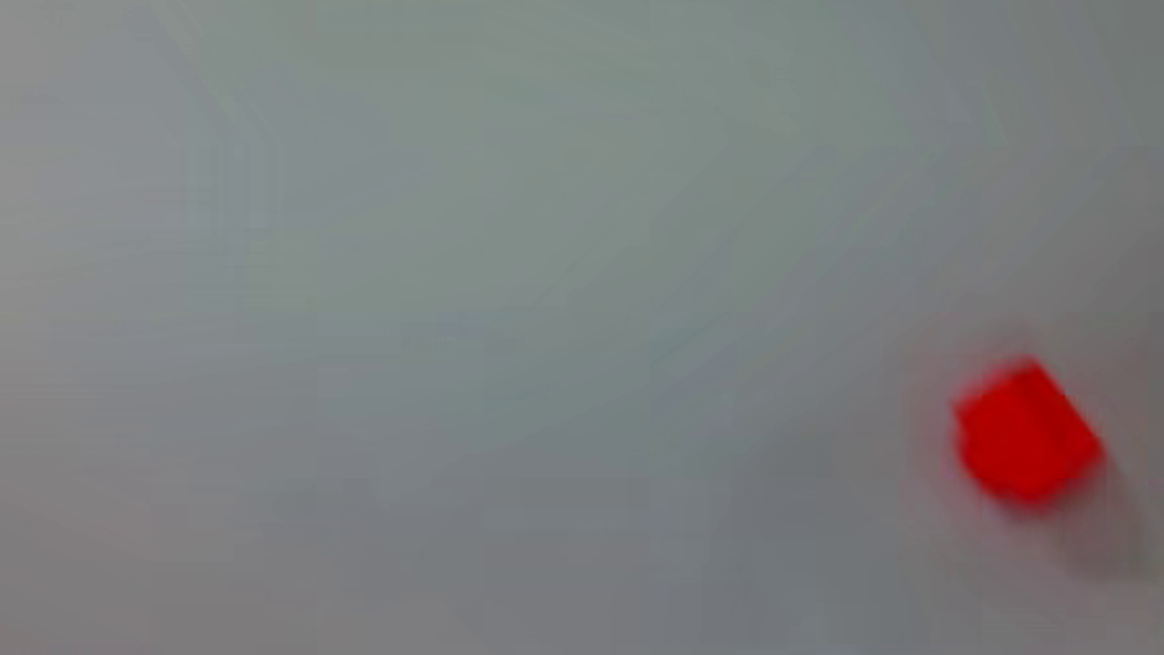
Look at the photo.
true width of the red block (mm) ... 17
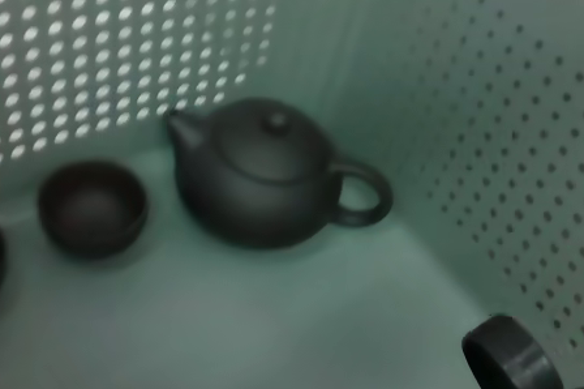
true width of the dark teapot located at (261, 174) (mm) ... 85
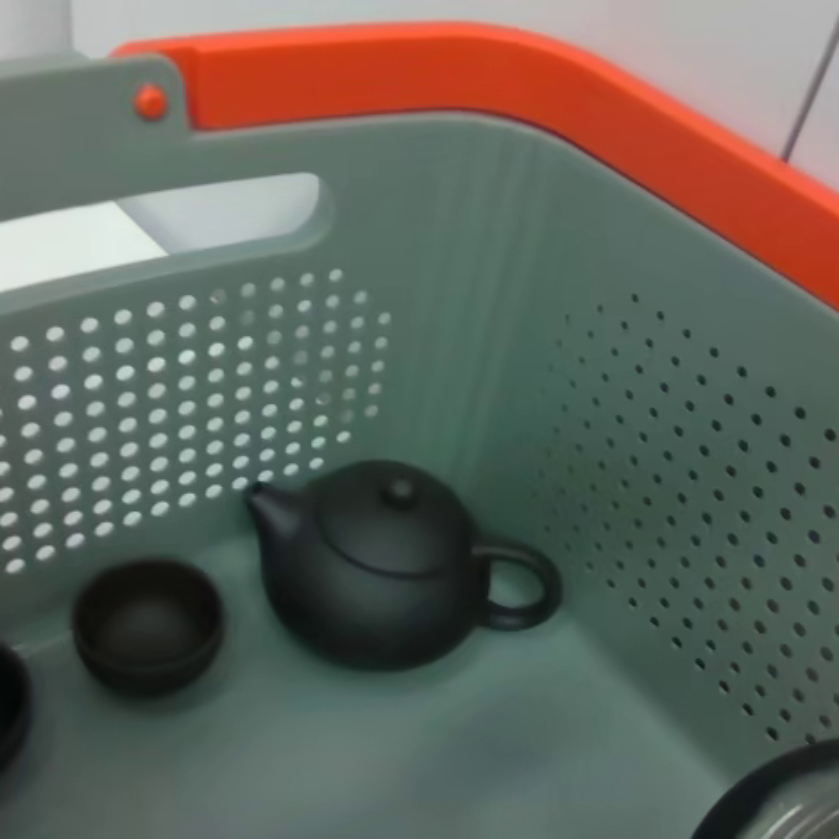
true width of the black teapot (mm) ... 87
